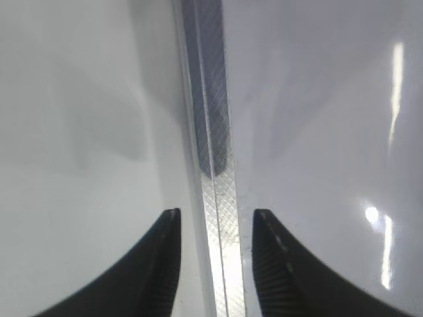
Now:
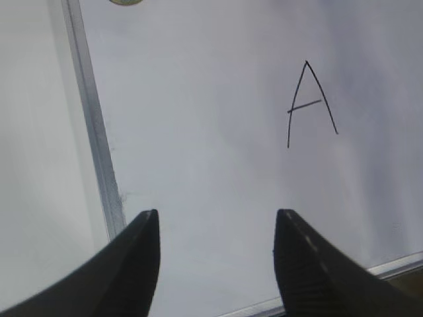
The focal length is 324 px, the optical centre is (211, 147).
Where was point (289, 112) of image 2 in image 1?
out of view
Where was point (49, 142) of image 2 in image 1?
[110, 222]
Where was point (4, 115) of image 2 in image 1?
out of view
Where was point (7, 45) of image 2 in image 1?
out of view
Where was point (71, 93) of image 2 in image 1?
[161, 113]
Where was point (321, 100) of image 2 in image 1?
out of view
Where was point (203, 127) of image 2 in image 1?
[408, 187]
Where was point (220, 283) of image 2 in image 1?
out of view
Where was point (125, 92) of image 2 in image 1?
[281, 116]
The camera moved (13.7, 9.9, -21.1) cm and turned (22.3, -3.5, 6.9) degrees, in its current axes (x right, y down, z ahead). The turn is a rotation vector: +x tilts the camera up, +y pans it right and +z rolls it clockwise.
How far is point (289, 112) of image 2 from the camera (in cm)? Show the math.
Same point in image 1: out of view, so can't triangulate
Estimated depth ≈ 39.4 cm
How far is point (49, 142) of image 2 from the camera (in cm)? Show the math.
Same point in image 1: (110, 222)
Lens distortion: small
Without the rotation = (110, 222) rotated by (-22.3, 3.5, -6.9) degrees = (134, 387)
Disparity in y = 387 - 142 = 245 px
Pixels from centre = 387 - 147 = 240 px
Depth = (focal length * move down - pixels from centre * move ahead) / disparity = (324 * 9.9 - 240 * (-21.1)) / 245 = (3207.6 - (-5064)) / 245 = 8271.6 / 245 = 33.8 cm
